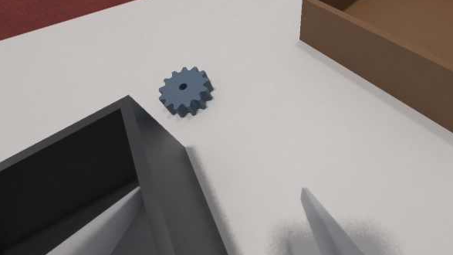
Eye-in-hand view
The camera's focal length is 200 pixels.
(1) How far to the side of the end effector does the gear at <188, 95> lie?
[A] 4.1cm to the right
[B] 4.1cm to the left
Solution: B
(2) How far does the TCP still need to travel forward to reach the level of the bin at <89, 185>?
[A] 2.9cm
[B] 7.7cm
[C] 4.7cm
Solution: C
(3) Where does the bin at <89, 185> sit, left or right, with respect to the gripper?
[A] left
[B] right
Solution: A
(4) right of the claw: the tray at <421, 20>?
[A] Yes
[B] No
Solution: A
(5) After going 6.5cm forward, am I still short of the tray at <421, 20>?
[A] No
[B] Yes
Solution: B
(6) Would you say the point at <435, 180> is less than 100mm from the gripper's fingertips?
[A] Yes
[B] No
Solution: B
